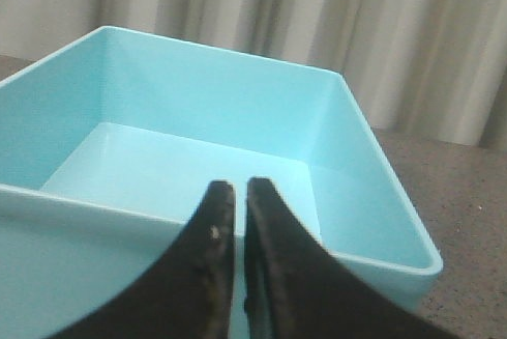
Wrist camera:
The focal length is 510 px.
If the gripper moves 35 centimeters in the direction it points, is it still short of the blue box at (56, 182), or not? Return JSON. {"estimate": false}
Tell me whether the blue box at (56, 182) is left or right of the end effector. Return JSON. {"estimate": "left"}
